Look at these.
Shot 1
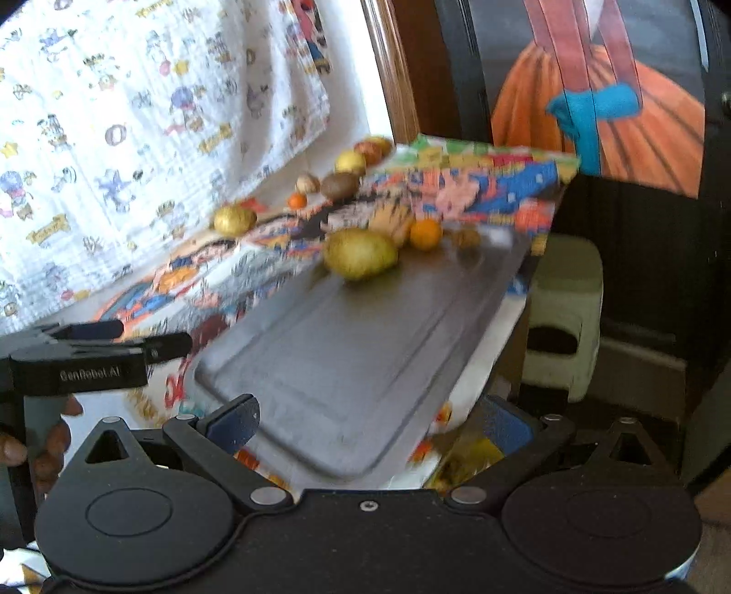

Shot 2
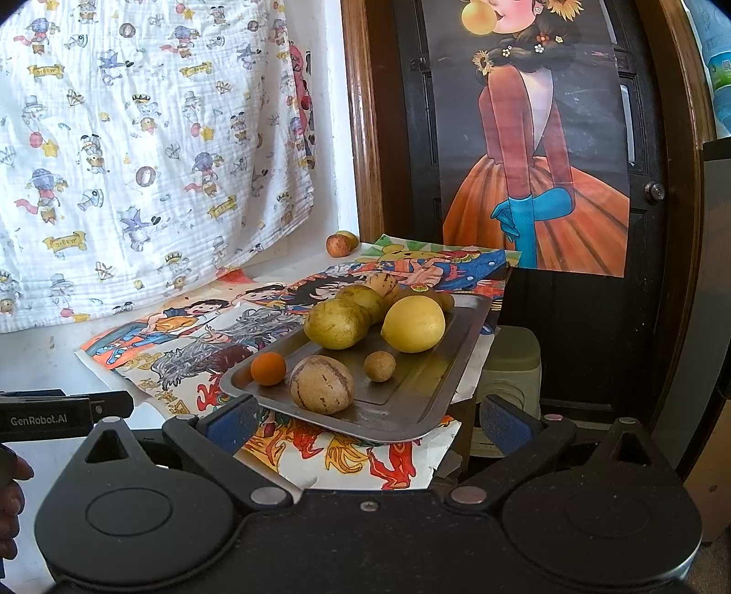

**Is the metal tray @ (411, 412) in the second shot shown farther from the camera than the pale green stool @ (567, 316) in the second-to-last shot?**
nope

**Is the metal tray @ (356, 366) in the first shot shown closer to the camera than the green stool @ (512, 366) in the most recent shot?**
yep

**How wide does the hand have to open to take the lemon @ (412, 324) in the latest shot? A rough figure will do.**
6 centimeters

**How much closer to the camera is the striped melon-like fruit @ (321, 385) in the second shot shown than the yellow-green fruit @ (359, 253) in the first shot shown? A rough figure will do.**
6 centimeters

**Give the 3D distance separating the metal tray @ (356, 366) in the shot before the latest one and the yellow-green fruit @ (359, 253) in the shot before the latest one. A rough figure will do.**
11 centimeters

